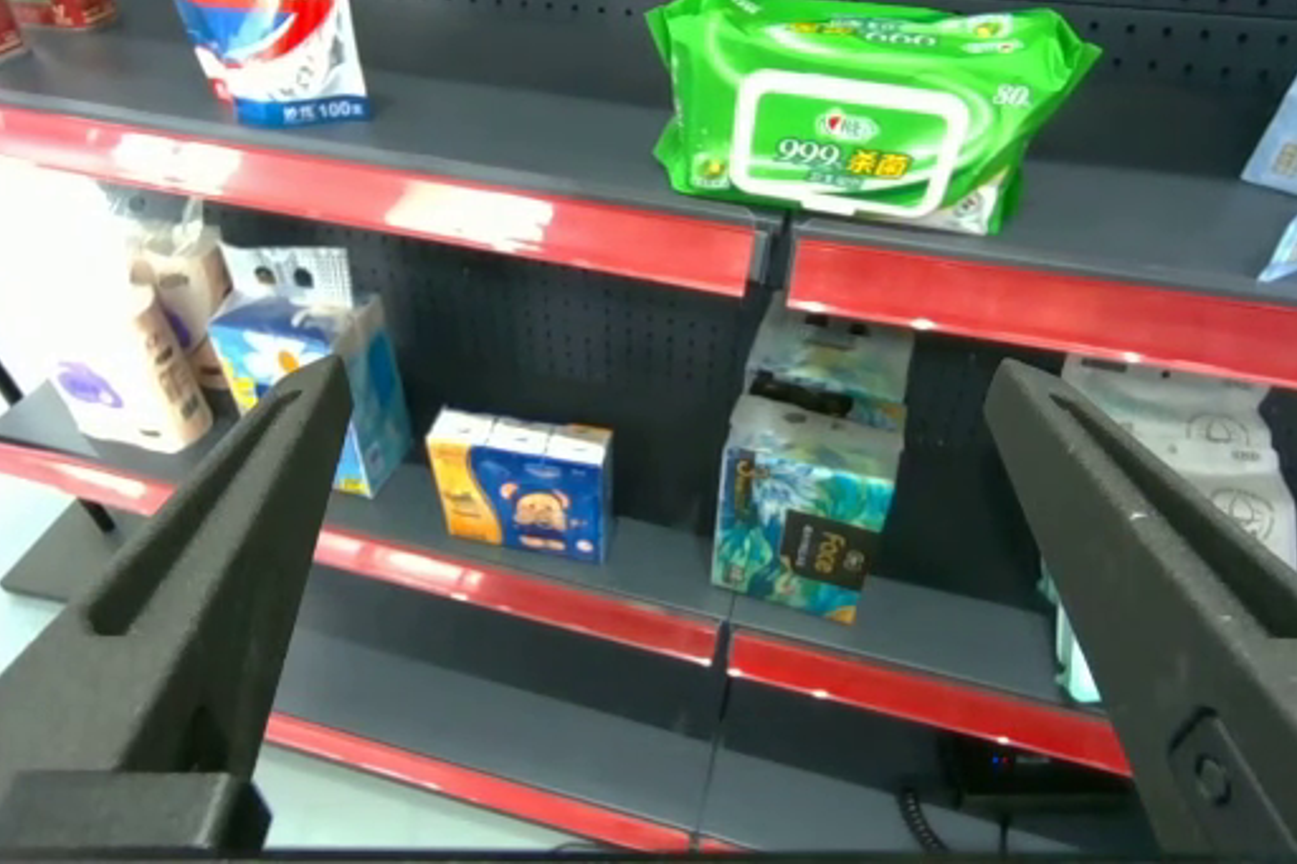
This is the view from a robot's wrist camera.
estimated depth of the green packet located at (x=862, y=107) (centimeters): 42.1
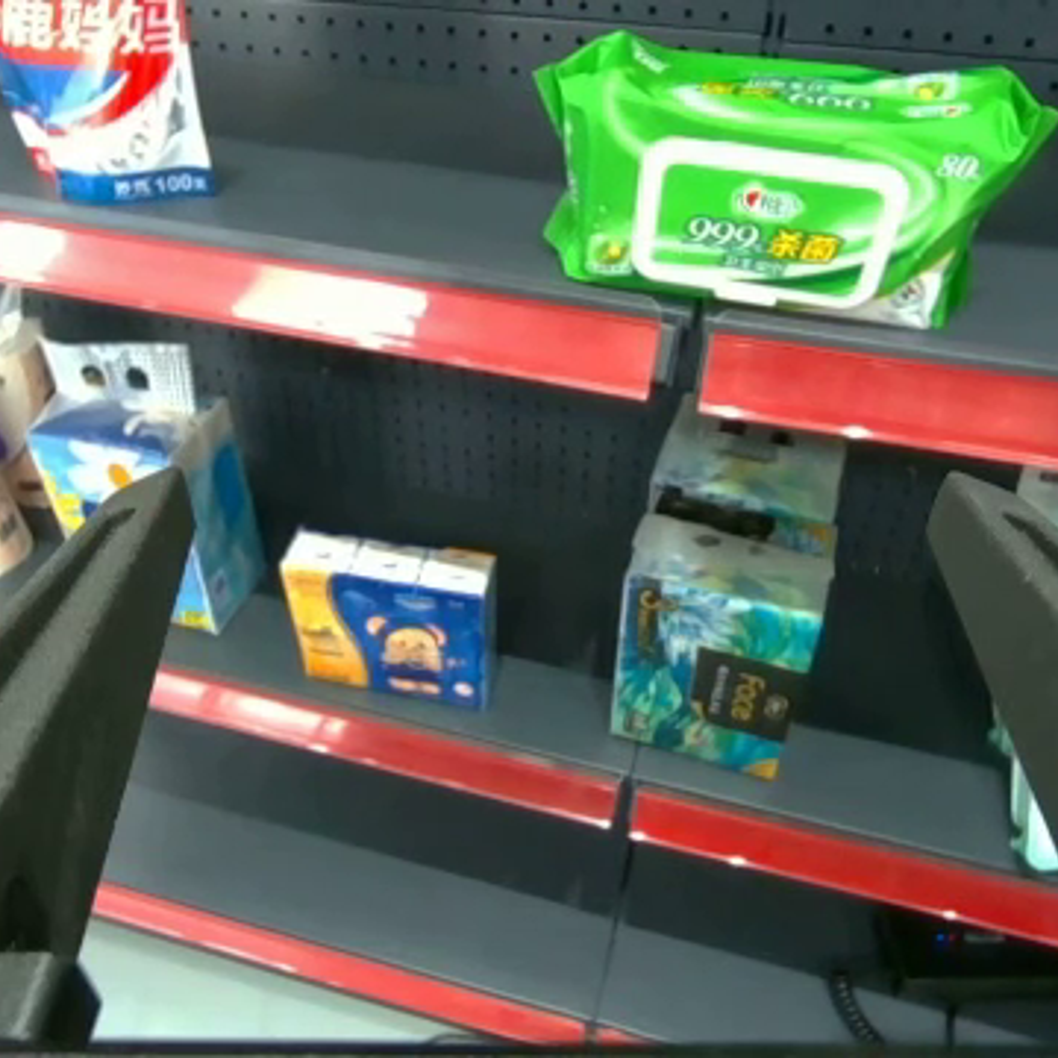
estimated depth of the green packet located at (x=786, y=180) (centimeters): 42.2
